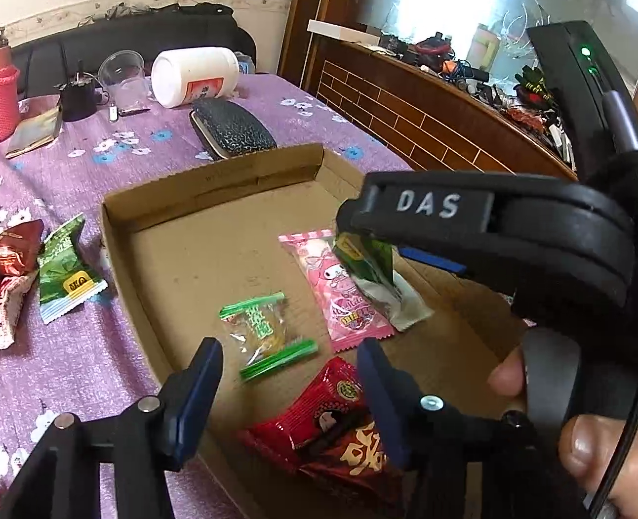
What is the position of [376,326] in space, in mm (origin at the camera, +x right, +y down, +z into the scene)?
(35, 40, 179)

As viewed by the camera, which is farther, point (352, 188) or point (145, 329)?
point (352, 188)

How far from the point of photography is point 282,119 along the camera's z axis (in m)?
0.380

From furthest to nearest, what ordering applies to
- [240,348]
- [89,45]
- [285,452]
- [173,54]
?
[89,45] → [173,54] → [240,348] → [285,452]

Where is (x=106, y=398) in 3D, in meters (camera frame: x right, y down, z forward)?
(-0.109, 0.073, 0.118)

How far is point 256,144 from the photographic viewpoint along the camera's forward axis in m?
0.260

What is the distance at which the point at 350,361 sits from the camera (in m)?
0.171

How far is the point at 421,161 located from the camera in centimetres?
89.0

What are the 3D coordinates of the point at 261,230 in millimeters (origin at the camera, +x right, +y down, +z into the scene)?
(-44, -22, 230)

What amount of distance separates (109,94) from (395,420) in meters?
0.535

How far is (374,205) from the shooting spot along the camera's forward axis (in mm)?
92

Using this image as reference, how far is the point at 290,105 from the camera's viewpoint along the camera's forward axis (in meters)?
0.429

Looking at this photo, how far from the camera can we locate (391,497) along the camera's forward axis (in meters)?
0.099

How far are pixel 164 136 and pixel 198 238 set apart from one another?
0.184 metres

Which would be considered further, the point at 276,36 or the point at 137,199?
the point at 276,36

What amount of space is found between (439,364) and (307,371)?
92 millimetres

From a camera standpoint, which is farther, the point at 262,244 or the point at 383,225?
the point at 262,244

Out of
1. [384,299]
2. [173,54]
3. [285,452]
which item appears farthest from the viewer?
[173,54]

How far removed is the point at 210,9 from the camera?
101.8 centimetres

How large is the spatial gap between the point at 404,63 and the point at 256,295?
0.963 metres

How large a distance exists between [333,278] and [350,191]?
0.120m

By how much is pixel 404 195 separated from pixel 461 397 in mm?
158

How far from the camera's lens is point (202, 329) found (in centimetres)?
16.2
